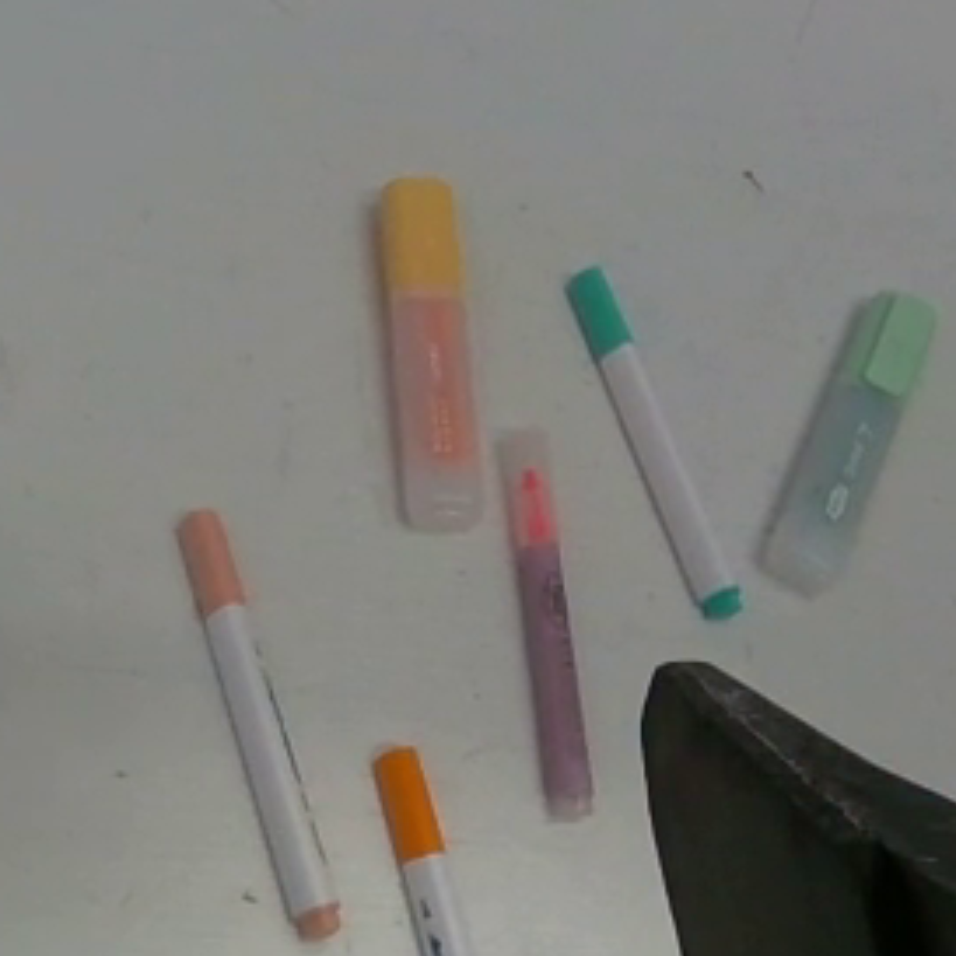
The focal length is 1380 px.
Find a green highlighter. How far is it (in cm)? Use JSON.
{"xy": [852, 435], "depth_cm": 44.1}
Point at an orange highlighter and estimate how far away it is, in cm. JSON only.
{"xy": [425, 351], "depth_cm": 42.4}
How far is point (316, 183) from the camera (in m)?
0.458
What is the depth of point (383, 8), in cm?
49.4
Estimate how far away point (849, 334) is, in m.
0.472
